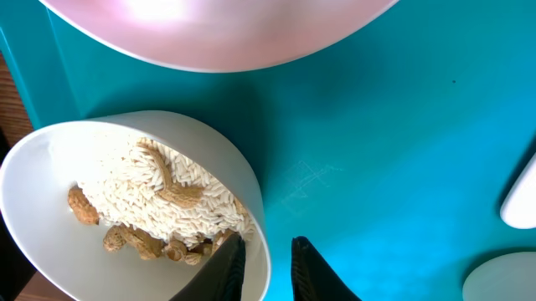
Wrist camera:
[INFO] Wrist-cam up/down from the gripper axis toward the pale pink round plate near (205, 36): up
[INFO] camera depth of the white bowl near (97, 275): 14.4 cm
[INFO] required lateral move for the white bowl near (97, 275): left
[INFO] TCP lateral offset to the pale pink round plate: left 2.4 cm
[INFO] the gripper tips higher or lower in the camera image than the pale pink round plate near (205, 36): lower
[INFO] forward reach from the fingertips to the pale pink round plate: 4.6 cm
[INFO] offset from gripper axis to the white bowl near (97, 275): left 9.1 cm / down 5.1 cm
